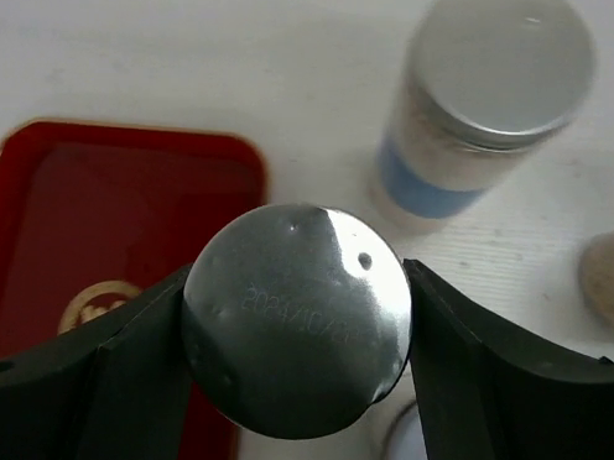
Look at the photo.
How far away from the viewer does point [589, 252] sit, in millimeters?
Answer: About 277 mm from the camera.
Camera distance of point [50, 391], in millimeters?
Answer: 67 mm, roughly.
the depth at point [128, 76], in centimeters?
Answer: 32.0 cm, roughly.
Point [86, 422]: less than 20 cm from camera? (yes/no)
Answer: yes
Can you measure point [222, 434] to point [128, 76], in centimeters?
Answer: Looks like 23.1 cm.
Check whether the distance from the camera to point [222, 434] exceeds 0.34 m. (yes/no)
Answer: no
